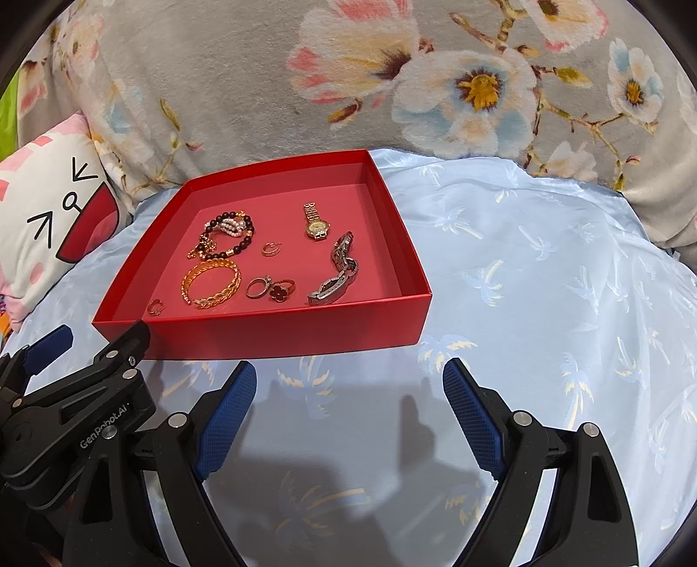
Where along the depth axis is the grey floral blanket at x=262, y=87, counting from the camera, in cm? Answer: roughly 29.0 cm
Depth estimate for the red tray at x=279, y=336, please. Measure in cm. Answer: roughly 15.3 cm
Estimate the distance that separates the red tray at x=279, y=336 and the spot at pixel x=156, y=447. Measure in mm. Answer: roughly 104 mm
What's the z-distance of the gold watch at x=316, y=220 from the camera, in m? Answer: roughly 0.264 m
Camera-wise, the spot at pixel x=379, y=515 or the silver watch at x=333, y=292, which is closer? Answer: the spot at pixel x=379, y=515
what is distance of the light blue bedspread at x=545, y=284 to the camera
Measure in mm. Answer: roughly 197 mm
